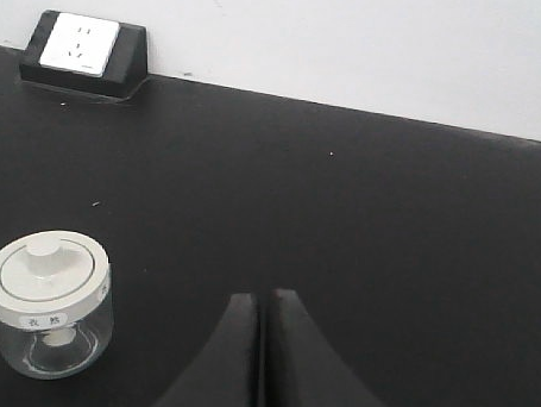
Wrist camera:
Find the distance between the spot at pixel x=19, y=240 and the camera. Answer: 415 mm
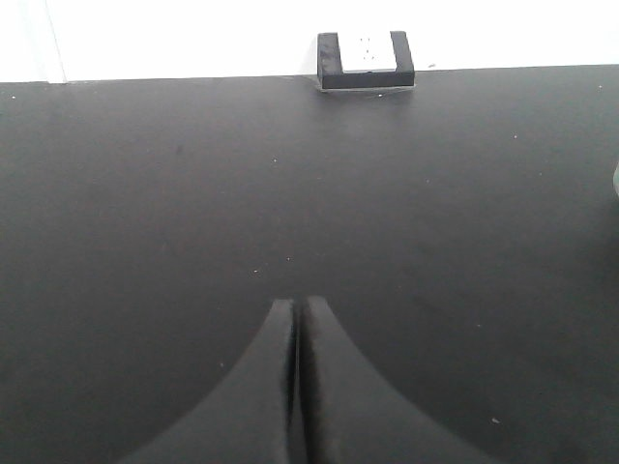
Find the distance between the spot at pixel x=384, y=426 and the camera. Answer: 65 mm
